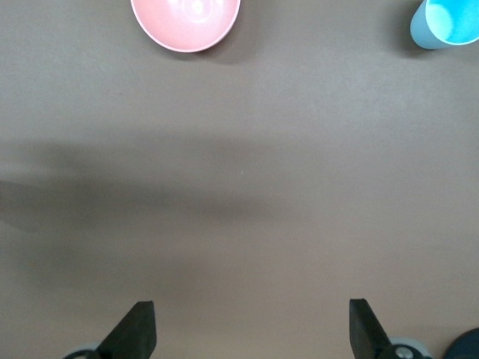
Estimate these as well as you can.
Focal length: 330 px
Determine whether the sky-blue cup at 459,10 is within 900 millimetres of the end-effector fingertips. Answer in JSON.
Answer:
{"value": true}
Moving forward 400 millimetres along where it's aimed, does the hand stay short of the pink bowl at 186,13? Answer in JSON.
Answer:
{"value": false}
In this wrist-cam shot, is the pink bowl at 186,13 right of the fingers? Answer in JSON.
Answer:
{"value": false}
